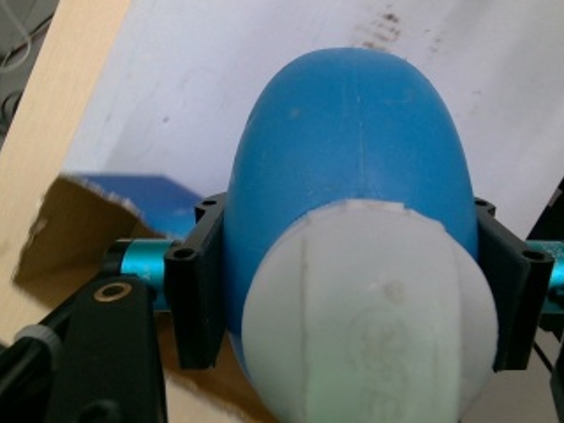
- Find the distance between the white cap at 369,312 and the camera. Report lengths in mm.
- about 54 mm
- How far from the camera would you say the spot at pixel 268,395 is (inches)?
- about 2.4 in
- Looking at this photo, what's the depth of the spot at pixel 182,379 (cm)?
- about 31.8 cm
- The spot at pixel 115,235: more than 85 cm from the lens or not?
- no
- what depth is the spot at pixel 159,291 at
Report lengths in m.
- about 0.084 m
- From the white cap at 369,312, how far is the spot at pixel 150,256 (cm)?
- about 5.3 cm
